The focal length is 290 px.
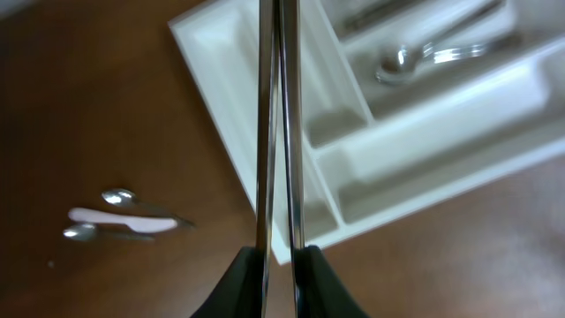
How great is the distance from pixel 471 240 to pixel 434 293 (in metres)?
0.09

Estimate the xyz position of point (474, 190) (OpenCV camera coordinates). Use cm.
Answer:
(25.4, 4.0, 37.8)

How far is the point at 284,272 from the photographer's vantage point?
1.340ft

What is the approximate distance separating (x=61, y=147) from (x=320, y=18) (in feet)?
1.42

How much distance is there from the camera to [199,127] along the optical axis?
1.365 ft

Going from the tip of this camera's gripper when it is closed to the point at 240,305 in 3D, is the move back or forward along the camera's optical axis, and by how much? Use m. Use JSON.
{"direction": "back", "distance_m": 0.029}

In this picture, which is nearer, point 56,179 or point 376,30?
point 376,30

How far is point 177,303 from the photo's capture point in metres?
0.44

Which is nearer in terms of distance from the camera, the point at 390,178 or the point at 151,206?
the point at 390,178

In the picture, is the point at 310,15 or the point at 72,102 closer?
the point at 310,15

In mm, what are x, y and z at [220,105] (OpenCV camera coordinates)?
(-80, -69, 362)

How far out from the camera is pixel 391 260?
1.298ft

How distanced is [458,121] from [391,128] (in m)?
0.09

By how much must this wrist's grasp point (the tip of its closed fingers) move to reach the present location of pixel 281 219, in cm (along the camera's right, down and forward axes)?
(-0.2, 4.5, 28.4)

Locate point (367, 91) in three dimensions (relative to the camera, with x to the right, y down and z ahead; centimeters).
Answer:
(10.8, -8.8, 36.7)

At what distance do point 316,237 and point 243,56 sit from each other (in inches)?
10.38

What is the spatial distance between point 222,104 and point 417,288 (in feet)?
1.19

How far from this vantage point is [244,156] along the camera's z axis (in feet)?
1.19

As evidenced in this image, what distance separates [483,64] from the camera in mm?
356

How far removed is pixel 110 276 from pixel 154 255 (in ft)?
0.27

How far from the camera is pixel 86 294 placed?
455mm

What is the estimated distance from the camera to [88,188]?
1.455ft

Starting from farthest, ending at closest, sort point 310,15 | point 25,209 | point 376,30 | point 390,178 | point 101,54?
point 25,209 → point 101,54 → point 390,178 → point 310,15 → point 376,30

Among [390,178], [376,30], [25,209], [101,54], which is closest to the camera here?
[376,30]

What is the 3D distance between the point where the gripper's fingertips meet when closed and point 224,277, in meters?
0.03

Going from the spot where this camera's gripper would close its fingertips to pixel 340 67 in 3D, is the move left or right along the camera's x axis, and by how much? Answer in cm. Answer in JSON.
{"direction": "right", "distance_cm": 7.1}

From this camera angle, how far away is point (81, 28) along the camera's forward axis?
0.43 m
